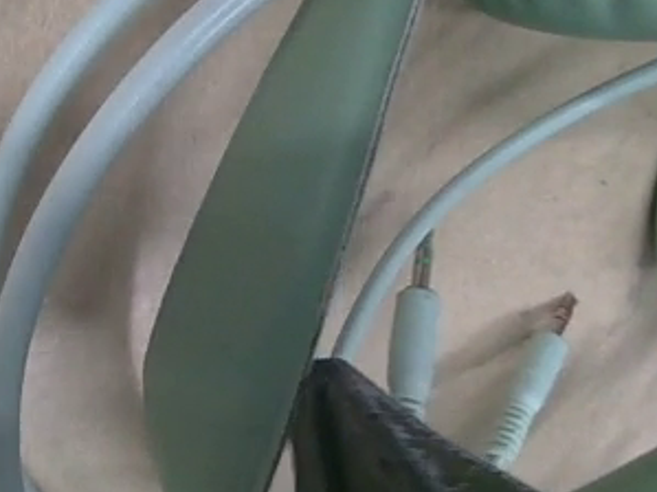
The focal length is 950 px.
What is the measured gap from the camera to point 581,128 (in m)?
0.23

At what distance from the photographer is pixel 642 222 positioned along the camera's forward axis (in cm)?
24.3

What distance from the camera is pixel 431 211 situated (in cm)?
20.7

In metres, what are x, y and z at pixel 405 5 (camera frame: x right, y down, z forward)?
(0.010, -0.033, 0.131)

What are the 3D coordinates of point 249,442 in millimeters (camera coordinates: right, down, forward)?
(-12, 29, 140)

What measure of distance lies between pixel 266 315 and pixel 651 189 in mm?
136

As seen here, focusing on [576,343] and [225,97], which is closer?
[225,97]

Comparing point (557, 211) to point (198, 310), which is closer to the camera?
point (198, 310)

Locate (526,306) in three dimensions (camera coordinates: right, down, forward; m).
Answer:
(0.045, 0.014, 0.233)

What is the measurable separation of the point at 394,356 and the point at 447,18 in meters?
0.07

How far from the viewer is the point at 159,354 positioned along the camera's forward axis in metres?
0.15

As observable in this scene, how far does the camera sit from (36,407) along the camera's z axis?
0.581 ft

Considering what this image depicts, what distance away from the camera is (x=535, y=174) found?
0.729ft

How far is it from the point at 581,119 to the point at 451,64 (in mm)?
33

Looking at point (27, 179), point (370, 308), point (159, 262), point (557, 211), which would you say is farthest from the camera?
point (557, 211)

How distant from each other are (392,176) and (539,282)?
51 mm

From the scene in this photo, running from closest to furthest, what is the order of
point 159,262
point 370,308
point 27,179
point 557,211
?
point 27,179, point 159,262, point 370,308, point 557,211

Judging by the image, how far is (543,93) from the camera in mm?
216

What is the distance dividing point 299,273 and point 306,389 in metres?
0.02

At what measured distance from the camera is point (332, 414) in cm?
13.4

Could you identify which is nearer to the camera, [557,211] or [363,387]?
[363,387]

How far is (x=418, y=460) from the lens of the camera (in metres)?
0.11
